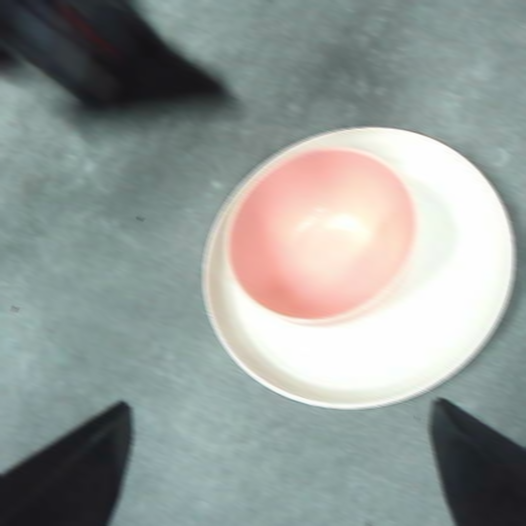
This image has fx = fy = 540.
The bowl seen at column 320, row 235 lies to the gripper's right.
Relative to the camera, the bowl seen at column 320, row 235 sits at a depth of forty centimetres.
